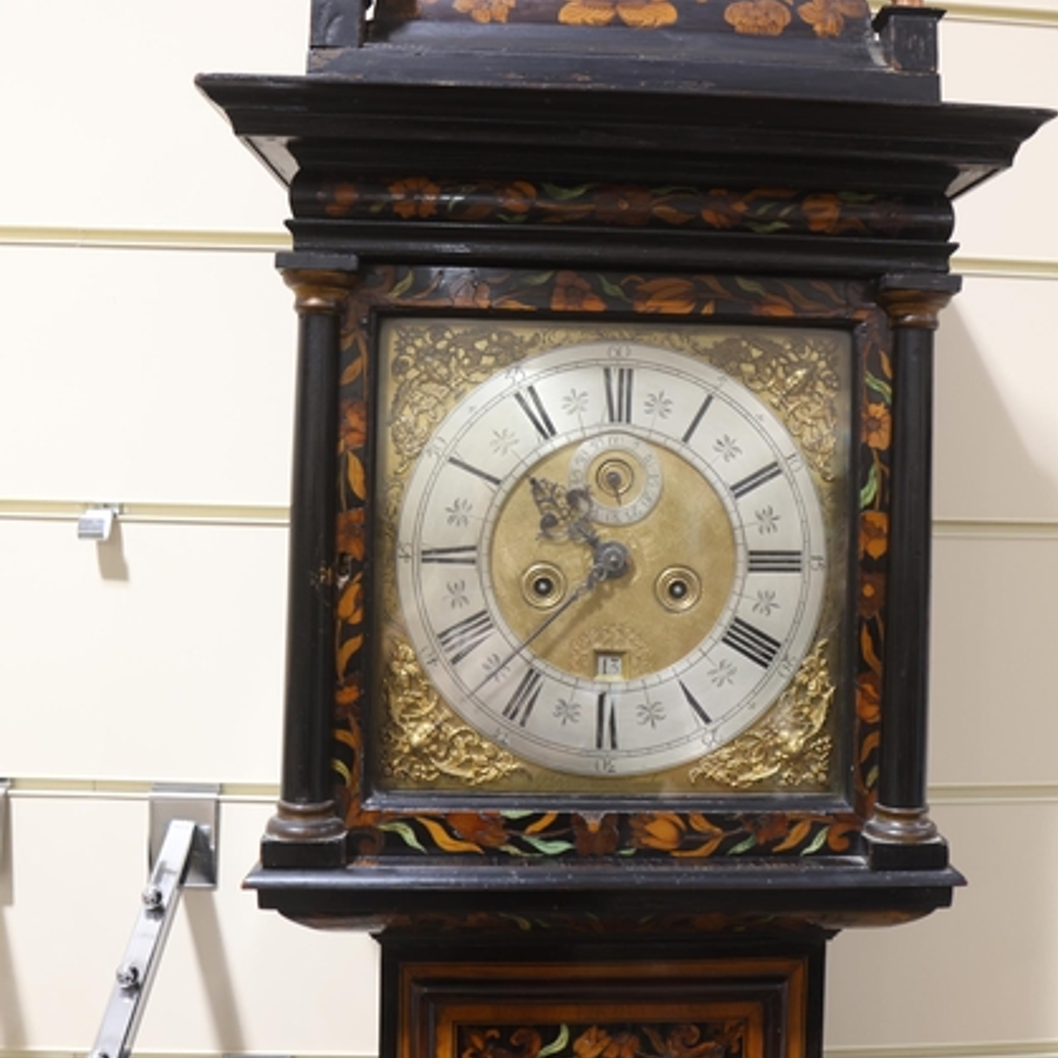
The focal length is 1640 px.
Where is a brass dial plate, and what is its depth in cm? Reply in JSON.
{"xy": [617, 503], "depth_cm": 101.8}
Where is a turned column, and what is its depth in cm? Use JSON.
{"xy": [309, 569], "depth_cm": 99.0}
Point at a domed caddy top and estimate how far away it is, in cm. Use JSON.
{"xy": [622, 8], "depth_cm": 101.7}
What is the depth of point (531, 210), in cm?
99.9
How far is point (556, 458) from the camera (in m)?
1.017
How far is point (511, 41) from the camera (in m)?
1.005
